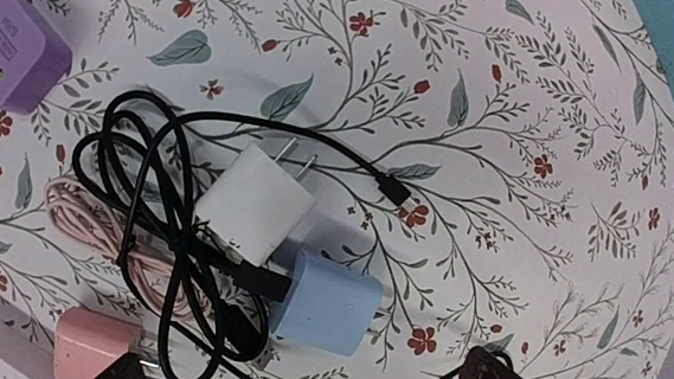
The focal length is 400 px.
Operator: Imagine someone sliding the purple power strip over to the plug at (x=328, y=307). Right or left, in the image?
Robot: right
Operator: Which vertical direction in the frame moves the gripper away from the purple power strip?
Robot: down
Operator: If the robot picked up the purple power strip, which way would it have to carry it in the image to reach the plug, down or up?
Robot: down
